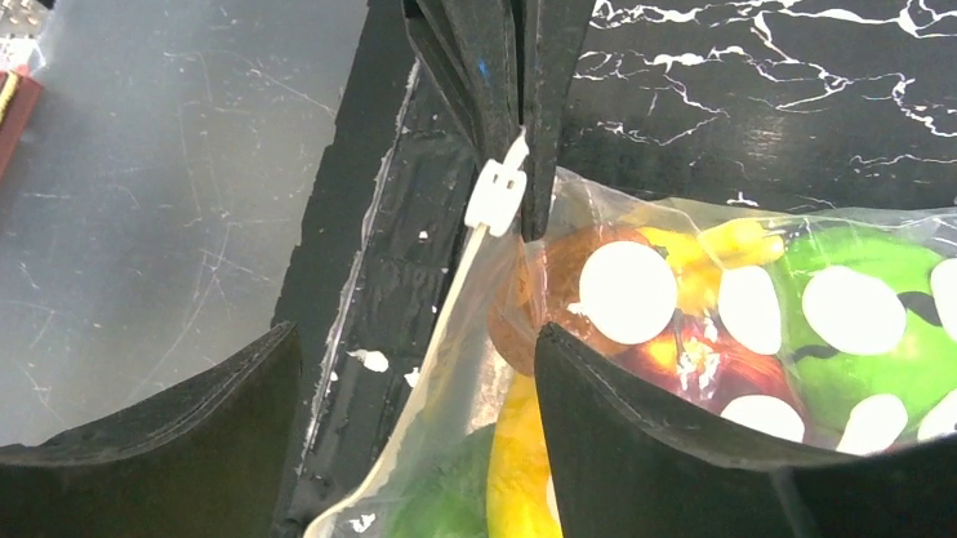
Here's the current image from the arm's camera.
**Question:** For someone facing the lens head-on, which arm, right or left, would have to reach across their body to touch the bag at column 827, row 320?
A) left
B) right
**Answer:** B

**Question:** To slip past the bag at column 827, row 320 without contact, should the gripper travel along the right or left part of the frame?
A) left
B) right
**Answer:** A

